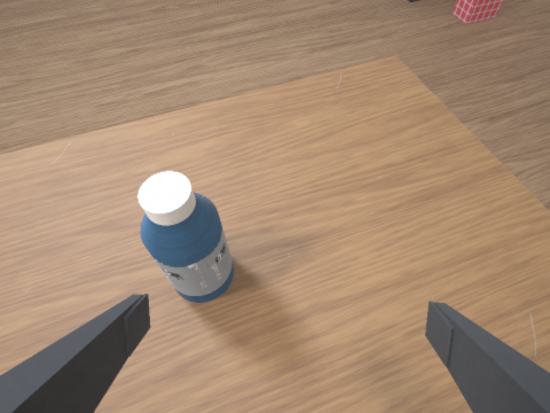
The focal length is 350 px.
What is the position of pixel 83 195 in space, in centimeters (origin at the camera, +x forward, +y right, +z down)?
(34.9, -18.8, -1.1)

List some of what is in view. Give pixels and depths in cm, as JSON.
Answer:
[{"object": "bottle", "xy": [185, 238], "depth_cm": 21.4}]

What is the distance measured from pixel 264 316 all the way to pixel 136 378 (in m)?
0.100

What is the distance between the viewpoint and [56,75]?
2.018 meters

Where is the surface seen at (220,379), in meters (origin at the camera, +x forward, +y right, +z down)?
(0.251, -0.039, 0.122)

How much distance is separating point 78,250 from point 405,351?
0.283 m

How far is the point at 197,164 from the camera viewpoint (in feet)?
1.205

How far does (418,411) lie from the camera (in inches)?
9.27

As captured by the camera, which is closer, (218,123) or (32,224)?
(32,224)

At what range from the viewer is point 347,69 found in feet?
1.484

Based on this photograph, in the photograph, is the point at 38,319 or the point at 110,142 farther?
the point at 110,142

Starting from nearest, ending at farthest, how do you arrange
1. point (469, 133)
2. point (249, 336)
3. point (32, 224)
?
point (249, 336)
point (32, 224)
point (469, 133)

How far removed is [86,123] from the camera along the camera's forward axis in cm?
178.1

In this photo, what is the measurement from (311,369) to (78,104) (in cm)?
203.2

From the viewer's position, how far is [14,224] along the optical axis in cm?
33.2

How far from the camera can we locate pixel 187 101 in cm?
185.5

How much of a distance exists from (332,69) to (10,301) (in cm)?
196.4

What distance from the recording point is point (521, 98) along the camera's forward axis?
179.5 cm
